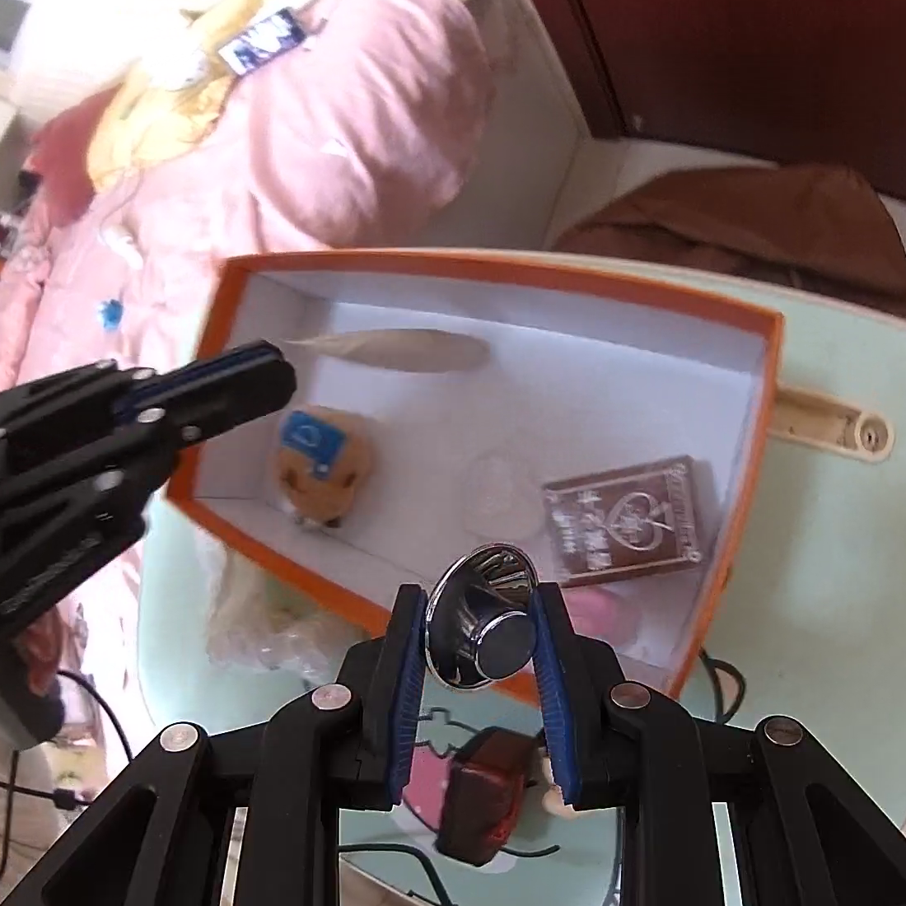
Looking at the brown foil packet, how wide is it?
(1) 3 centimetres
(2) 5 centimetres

(2) 5 centimetres

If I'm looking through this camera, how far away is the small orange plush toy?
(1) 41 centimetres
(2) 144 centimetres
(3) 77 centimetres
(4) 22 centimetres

(4) 22 centimetres

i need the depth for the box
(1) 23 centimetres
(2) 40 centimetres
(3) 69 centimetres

(1) 23 centimetres

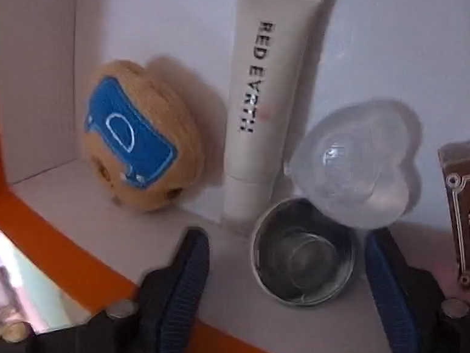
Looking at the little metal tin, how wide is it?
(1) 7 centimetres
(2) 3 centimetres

(2) 3 centimetres

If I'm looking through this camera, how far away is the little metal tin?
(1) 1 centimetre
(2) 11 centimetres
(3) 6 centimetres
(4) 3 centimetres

(2) 11 centimetres

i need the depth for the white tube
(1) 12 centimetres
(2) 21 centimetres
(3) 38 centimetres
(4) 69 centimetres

(1) 12 centimetres

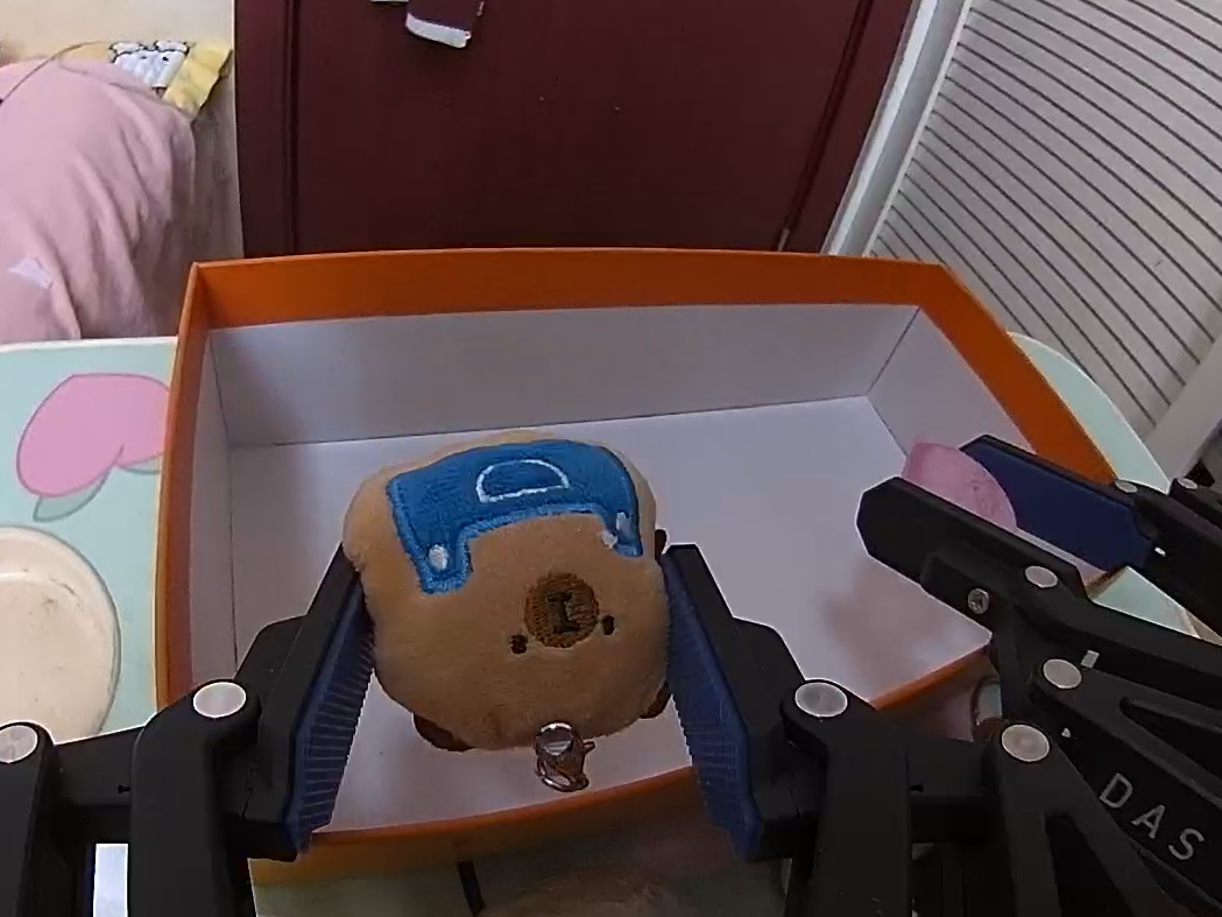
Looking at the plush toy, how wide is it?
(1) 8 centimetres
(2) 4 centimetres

(2) 4 centimetres

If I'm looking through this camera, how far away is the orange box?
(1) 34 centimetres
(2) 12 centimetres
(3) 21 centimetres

(2) 12 centimetres

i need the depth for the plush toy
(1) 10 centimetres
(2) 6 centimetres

(1) 10 centimetres

